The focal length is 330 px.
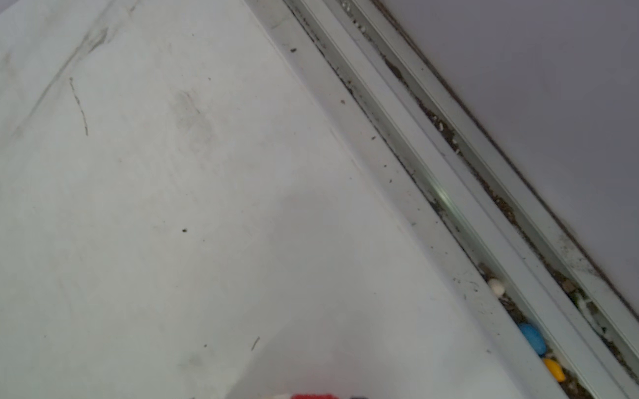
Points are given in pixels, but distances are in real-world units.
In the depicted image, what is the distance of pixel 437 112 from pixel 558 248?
3.41 inches

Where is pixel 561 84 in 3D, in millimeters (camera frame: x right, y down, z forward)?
(93, -41, 151)

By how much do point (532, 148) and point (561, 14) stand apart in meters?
0.057

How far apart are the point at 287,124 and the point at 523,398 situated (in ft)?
0.459

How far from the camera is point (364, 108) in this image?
0.569 feet

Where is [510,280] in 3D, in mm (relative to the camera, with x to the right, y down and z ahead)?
(78, 32, 150)

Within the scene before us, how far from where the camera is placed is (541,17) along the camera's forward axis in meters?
0.145

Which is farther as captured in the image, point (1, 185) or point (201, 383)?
point (1, 185)

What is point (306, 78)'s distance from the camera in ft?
0.568

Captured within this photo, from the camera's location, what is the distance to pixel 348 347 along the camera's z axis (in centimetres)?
13.4

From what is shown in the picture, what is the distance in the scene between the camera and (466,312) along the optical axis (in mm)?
137

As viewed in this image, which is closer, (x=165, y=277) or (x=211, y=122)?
(x=165, y=277)

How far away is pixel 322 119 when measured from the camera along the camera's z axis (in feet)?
0.536

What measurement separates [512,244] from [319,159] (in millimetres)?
96

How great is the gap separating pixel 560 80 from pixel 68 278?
23.0 cm

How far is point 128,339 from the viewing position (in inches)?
5.29

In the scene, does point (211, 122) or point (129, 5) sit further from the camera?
point (129, 5)

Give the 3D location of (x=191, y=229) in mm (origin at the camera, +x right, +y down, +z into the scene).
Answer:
(-61, 13, 149)

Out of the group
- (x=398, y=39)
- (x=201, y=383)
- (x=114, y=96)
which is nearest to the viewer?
(x=201, y=383)

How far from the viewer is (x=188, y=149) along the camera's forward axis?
0.161 metres

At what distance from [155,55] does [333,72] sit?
98 mm

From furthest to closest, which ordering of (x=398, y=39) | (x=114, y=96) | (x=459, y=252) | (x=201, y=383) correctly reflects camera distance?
1. (x=398, y=39)
2. (x=114, y=96)
3. (x=459, y=252)
4. (x=201, y=383)

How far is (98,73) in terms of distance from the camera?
17.7 cm
